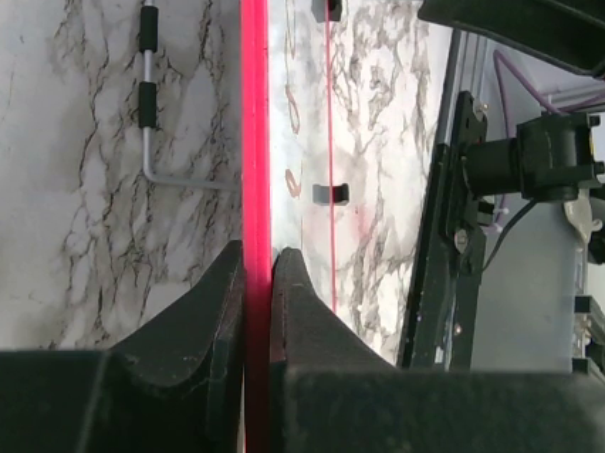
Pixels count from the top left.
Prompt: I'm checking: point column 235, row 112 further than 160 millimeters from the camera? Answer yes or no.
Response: yes

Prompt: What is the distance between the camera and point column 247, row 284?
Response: I'd say 12.0 centimeters.

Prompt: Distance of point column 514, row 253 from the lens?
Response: Looks like 78.0 centimeters.

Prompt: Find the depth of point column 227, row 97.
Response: Depth: 37.2 centimeters.

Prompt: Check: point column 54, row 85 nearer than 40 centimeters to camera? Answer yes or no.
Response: yes

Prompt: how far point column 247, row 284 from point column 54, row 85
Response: Straight line: 21.1 centimeters.

